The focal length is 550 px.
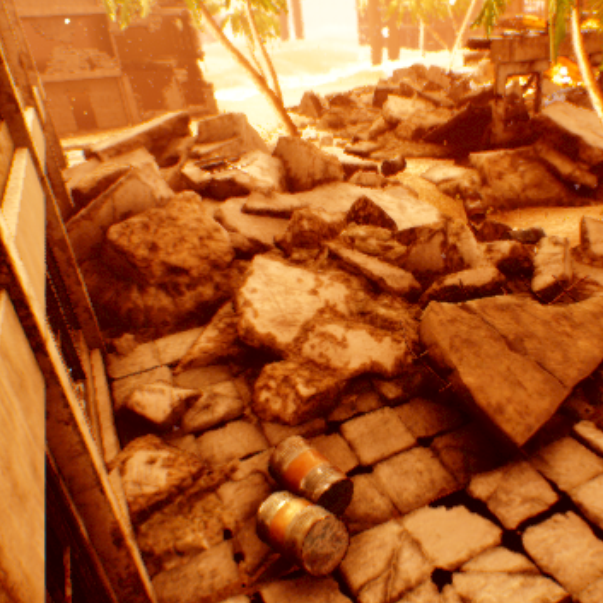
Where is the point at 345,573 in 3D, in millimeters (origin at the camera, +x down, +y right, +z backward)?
(2645, 454, -5269)

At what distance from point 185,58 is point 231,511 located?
37.2 metres

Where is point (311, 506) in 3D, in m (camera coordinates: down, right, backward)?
(1.99, 0.13, -5.32)

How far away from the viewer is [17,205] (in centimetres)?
525

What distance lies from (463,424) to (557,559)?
7.46ft

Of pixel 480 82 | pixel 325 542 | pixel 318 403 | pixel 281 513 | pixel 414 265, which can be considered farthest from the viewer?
pixel 480 82

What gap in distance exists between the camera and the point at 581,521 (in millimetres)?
5281

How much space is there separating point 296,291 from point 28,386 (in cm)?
580

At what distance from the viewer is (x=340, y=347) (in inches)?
318

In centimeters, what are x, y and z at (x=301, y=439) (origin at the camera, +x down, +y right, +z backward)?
(160, 4, -635)

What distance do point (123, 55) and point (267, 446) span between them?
41.8 m

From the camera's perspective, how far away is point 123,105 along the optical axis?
34297mm

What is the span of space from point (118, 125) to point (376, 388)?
31.4 metres

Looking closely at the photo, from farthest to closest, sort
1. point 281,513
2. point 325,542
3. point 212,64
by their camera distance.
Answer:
point 212,64, point 281,513, point 325,542

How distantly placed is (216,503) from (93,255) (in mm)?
5740

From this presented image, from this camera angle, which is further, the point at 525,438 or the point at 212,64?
the point at 212,64

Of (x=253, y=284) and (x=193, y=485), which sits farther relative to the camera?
(x=253, y=284)

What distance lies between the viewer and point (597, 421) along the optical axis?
6.74 metres

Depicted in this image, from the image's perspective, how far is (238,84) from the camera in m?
69.7

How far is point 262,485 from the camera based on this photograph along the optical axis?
6504 mm

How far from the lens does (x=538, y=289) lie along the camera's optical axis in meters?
8.55

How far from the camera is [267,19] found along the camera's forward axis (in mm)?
45231

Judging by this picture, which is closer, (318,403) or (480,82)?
(318,403)
